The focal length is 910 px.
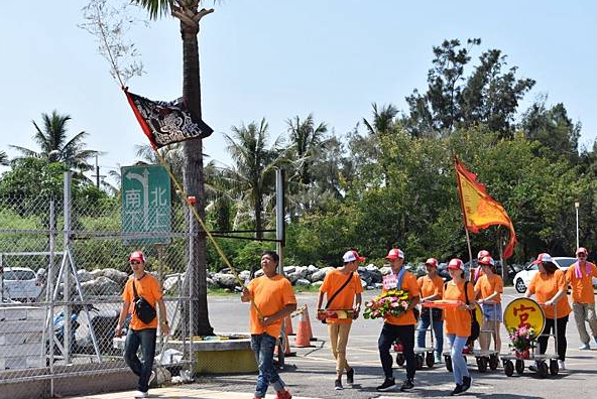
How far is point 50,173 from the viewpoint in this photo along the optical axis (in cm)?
4573

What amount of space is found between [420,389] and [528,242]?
145 ft

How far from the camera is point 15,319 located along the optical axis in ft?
37.5

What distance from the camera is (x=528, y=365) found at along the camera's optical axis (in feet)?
46.9

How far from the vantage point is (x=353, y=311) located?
11.7m

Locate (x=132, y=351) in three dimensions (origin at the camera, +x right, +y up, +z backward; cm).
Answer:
(-201, -184, -1102)

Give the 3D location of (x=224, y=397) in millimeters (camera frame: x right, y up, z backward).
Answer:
(-915, -2445, -11213)

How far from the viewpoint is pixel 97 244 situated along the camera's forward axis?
19.6 meters

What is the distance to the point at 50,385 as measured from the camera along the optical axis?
1118cm

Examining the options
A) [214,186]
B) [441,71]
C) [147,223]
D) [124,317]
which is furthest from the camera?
[441,71]

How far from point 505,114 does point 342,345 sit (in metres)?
60.9

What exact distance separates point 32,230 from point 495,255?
44.9 metres

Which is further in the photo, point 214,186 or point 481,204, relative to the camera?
point 214,186

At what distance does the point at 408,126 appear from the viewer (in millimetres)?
69425

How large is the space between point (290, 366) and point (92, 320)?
3192 mm

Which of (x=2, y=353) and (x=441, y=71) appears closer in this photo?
(x=2, y=353)

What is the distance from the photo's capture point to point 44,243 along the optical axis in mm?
18866

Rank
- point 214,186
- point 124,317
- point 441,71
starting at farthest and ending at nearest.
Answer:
point 441,71
point 214,186
point 124,317

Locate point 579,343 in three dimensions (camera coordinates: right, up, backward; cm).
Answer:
(550, -281, -1778)

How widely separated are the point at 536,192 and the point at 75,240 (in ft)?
131

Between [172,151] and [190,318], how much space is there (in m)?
39.0

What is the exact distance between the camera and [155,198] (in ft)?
42.7

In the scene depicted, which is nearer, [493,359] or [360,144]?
[493,359]
